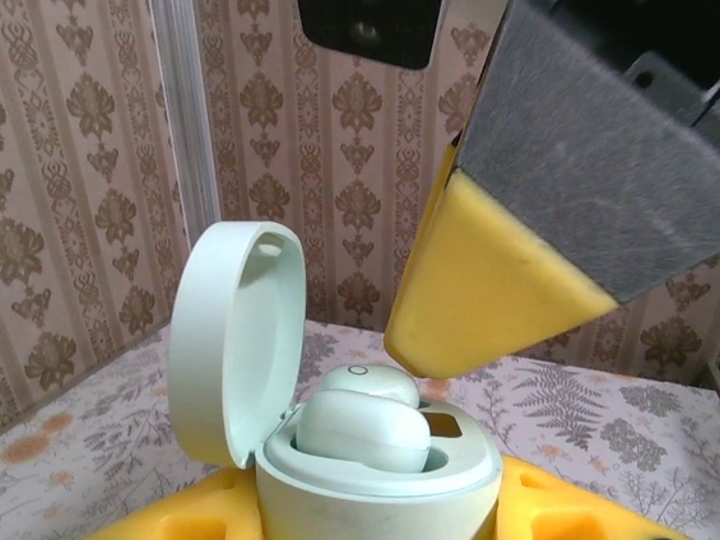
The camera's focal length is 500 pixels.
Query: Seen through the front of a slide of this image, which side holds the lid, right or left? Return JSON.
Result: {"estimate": "left"}
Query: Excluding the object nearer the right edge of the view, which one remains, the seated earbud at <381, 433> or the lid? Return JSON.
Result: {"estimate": "the lid"}
